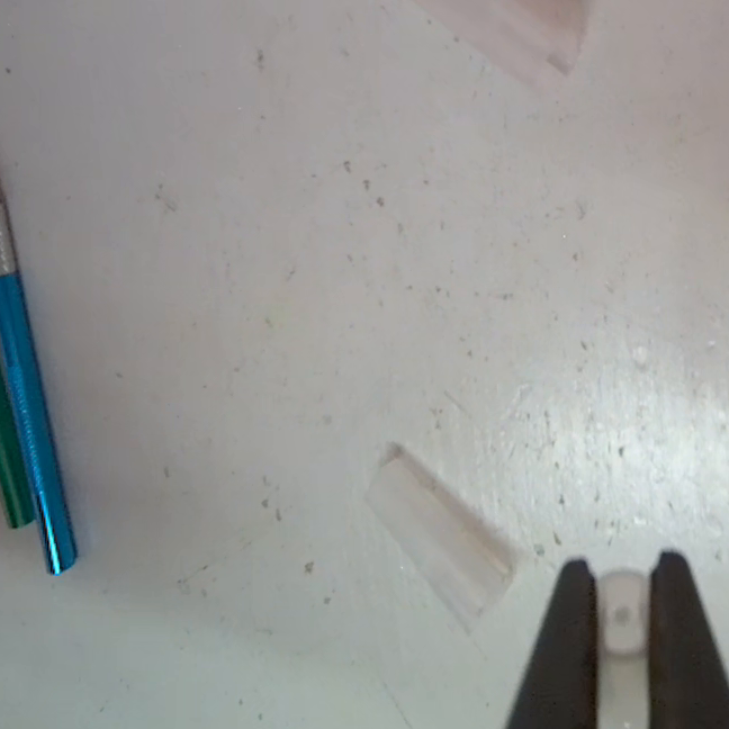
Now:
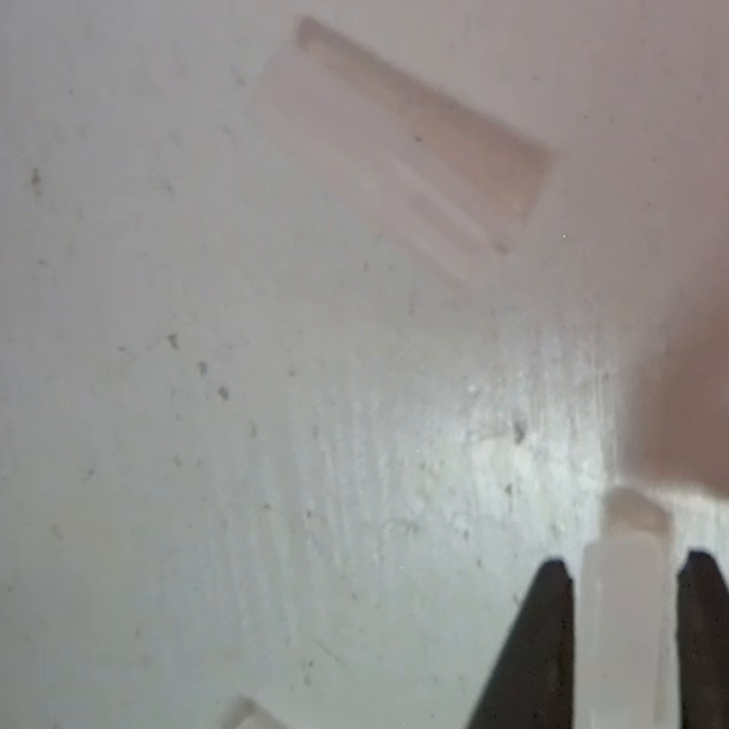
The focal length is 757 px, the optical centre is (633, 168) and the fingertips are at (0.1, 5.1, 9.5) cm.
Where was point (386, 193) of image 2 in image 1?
[486, 39]
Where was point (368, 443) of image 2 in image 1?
[478, 230]
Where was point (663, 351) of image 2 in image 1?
[678, 136]
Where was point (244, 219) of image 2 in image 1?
[394, 70]
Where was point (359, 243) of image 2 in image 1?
[469, 79]
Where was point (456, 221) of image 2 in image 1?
[532, 54]
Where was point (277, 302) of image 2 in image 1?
[416, 129]
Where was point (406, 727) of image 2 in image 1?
[508, 458]
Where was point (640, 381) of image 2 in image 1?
[663, 162]
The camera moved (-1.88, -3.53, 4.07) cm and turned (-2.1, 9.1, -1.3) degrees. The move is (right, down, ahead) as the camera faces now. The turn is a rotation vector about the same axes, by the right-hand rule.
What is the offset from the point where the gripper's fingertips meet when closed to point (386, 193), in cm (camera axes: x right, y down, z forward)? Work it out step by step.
Match in image 1: (486, 39)
Lens distortion: small
Corrected for the turn = (486, 39) rotated by (2.1, -9.1, 1.3) degrees = (358, -1)
Disparity in y = -1 - 193 = -194 px
Pixels from centre = -1 - 168 = -169 px
Depth = (focal length × move down - pixels from centre × move ahead) / disparity = (757 × (-3.53) - (-169) × 4.07) / (-194) = (-2672.21 - (-687.83)) / (-194) = -1984.38 / (-194) = 10.2 cm
Right of the camera = (x - centre x) × depth / focal length = (386 - 633) × 10.2 / 757 = -3.3 cm
Down from the camera = (y - centre y) × depth / focal length = (193 - 168) × 10.2 / 757 = 0.3 cm
Offset = (right, down, depth) - fingertips = (-3.3, 0.3, 10.2) - (0.1, 5.1, 9.5) = (-3.4, -4.8, 0.7) cm
Between the fingers? no
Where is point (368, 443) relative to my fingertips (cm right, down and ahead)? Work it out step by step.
Match in image 1: (478, 230)
Lens distortion: small
Corrected for the turn = (478, 230) rotated by (2.1, -9.1, 1.3) degrees = (347, 199)
Disparity in y = 199 - 443 = -244 px
Pixels from centre = 199 - 168 = 31 px
Depth = (focal length × move down - pixels from centre × move ahead) / disparity = (757 × (-3.53) - 31 × 4.07) / (-244) = (-2672.21 - 126.17) / (-244) = -2798.38 / (-244) = 11.5 cm
Right of the camera ≈ -4.0 cm
Down from the camera ≈ 3.9 cm
Offset = (right, down, depth) - fingertips = (-4.0, 3.9, 11.5) - (0.1, 5.1, 9.5) = (-4.1, -1.2, 2.0) cm
Between the fingers? no
